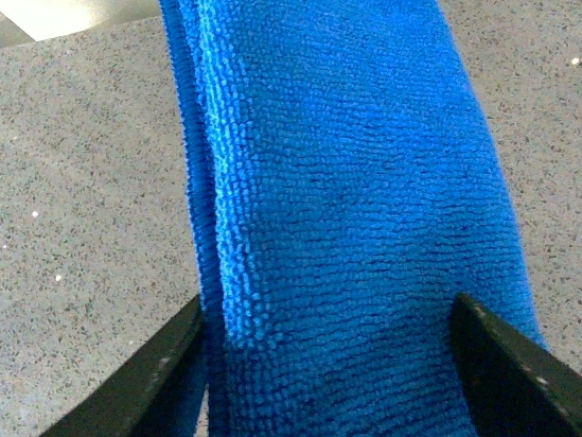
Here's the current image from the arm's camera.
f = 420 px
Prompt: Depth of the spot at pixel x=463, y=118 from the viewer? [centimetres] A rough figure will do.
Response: That's 13 centimetres.

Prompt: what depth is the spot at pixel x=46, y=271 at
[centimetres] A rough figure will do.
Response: Depth: 28 centimetres.

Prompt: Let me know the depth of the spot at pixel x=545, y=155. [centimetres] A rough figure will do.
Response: Maybe 25 centimetres.

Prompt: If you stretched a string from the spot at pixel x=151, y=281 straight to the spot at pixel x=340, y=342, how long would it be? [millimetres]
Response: I get 209 millimetres.

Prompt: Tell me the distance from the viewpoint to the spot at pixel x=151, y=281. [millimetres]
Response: Roughly 268 millimetres.

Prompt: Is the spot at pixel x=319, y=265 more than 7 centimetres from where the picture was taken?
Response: yes

